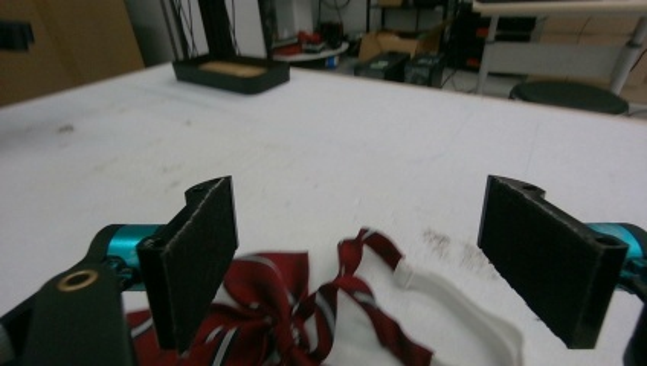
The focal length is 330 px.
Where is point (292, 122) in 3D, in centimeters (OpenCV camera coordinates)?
(-3.7, -7.2, 40.1)

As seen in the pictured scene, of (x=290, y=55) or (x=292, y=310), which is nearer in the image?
(x=292, y=310)

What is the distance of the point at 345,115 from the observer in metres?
0.41

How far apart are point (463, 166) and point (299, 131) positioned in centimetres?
17.7

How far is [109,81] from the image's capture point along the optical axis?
0.60 meters

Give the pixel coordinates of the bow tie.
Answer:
(278, 305)

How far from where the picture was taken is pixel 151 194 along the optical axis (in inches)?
11.25

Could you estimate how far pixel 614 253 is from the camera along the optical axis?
2.38 inches

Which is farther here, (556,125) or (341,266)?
(556,125)

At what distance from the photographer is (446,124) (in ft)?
1.24

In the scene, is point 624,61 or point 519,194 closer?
point 519,194

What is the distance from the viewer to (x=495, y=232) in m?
0.10

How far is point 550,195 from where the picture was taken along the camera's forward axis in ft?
0.85

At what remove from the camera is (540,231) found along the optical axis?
0.08 metres

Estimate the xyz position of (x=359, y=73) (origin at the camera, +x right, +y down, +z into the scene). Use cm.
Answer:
(18.9, -56.6, 172.9)

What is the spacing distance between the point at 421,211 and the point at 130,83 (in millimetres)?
568

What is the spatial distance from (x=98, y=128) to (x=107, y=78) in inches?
67.22

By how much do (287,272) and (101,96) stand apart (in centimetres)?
50.3
